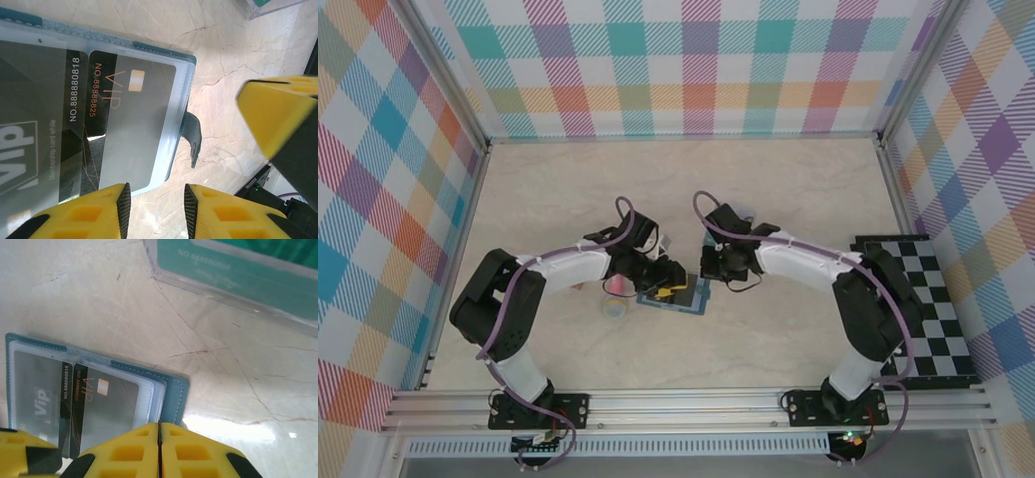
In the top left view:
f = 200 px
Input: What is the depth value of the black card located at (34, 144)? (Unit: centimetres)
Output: 7.9 cm.
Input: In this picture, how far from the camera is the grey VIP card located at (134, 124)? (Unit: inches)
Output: 4.4 in.
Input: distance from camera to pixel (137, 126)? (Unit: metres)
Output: 0.114 m.
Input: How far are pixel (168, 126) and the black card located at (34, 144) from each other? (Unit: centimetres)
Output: 8.0 cm.
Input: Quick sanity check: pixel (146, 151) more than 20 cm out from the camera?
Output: No.
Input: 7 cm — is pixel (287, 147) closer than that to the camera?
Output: No.
